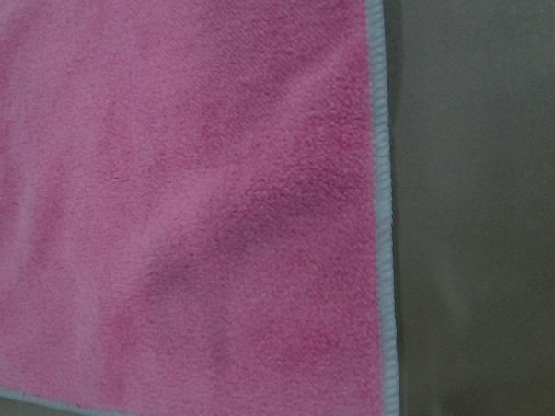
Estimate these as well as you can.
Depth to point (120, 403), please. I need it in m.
Estimated at 0.202 m.
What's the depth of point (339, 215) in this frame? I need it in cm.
Looks like 16.0 cm.
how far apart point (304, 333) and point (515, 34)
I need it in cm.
~12.9 cm
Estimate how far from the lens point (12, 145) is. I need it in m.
0.230 m, roughly.
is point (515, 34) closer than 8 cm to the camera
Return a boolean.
False
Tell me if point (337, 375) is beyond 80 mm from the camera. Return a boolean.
True
